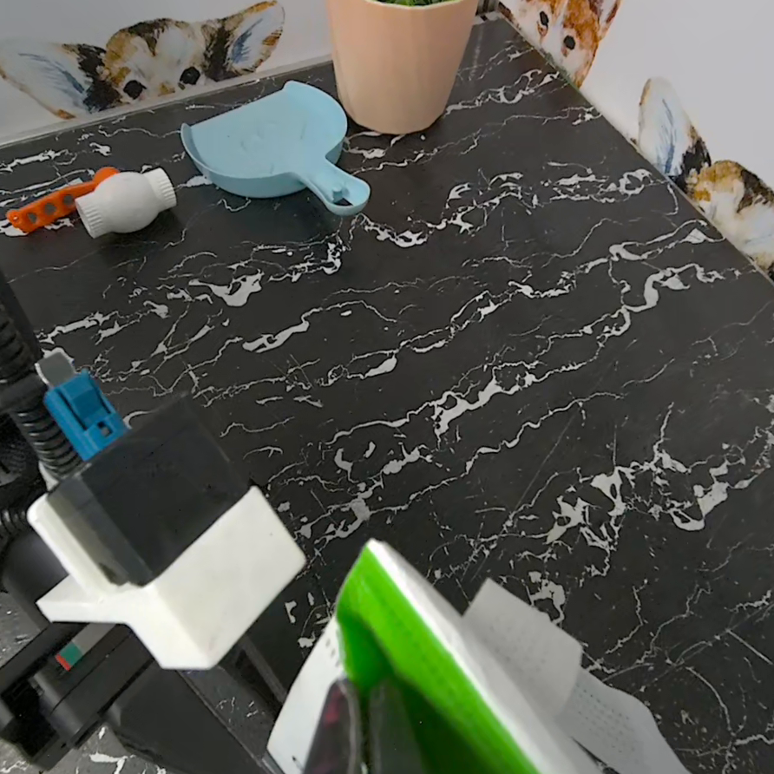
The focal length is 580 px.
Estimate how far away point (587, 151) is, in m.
0.56
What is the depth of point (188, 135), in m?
0.53
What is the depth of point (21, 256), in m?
0.47
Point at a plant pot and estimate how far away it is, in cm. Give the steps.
Pixel: (396, 49)
Edges: (330, 32), (473, 23)
Size in pixels = sqrt((473 - 330)^2 + (32 - 23)^2) = 143 px
Physical size: about 12.0 cm
Depth = focal length * physical size / size in pixels = 580 * 12.0 / 143 = 48.7 cm
